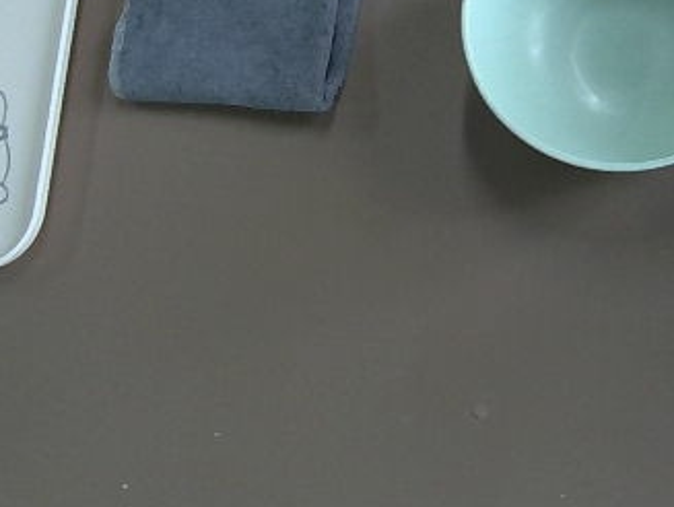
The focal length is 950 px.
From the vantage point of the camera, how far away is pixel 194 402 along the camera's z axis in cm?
48.3

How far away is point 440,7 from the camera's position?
1.505ft

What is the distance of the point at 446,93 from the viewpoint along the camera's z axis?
0.453 m

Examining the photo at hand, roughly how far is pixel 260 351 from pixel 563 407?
0.148 meters

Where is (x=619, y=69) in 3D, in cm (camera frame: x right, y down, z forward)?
(12.7, -8.3, 41.4)

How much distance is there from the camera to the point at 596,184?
0.423 meters

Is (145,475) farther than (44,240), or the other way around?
(44,240)

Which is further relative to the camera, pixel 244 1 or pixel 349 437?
pixel 244 1

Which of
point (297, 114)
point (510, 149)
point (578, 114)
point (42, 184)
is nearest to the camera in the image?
point (578, 114)

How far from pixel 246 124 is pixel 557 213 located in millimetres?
165

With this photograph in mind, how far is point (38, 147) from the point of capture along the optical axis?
528 millimetres

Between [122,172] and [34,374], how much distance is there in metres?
0.113

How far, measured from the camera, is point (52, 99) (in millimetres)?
518

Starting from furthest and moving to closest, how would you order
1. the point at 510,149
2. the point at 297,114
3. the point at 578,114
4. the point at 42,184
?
the point at 42,184, the point at 297,114, the point at 510,149, the point at 578,114

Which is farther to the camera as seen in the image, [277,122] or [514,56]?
[277,122]

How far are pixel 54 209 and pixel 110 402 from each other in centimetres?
10.7

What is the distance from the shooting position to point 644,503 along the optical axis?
403mm

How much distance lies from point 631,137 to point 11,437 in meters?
0.347

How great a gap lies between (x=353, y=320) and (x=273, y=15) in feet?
0.518

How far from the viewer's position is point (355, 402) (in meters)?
0.454

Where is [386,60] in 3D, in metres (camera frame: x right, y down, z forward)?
(0.024, -0.095, 0.466)

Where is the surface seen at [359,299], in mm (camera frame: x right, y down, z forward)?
(11, 22, 458)

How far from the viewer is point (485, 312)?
0.436m
